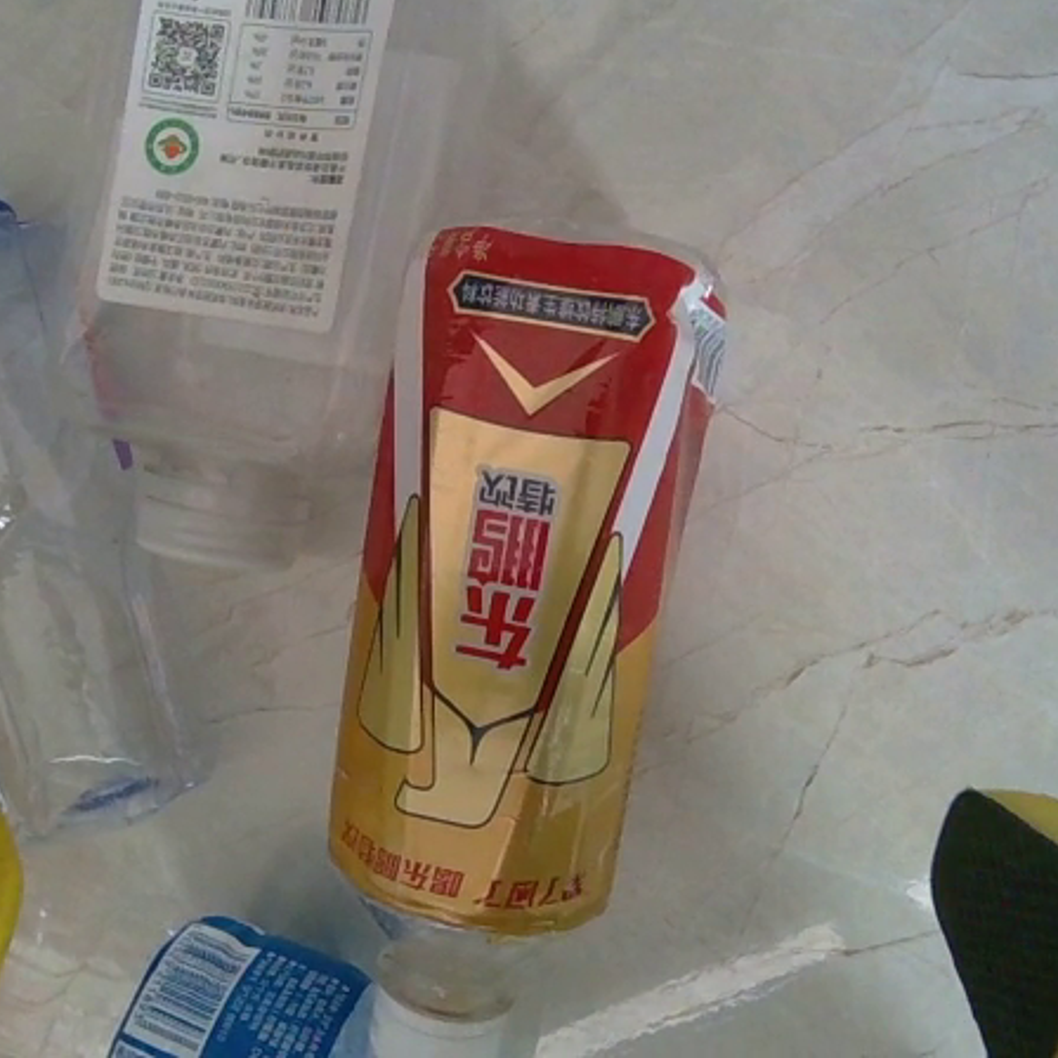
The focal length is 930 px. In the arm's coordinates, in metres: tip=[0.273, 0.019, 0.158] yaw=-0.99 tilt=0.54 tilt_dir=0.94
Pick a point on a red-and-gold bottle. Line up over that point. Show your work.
Red-and-gold bottle: at (508, 634)
Where the gripper would land: (566, 700)
Error right in the picture ≈ -0.011 m
Error up in the picture ≈ 0.013 m
Picture right, in the arm's axes = (cos(yaw), sin(yaw)) = (cos(-0.99), sin(-0.99)) = (0.549, -0.836)
Picture up, in the arm's axes = (-sin(yaw), cos(yaw)) = (0.836, 0.549)
Move = error right × picture right + error up × picture up = -0.011 × (0.549, -0.836) + 0.013 × (0.836, 0.549) = (0.005, 0.016) m
Target = tip + move = (0.273, 0.019) + (0.005, 0.016) = (0.278, 0.035) m
Distance to move = √(0.005² + 0.016²) = 0.017 m
Lined up before moving (within 0.02 m)? 0.017 < 0.02, so yes
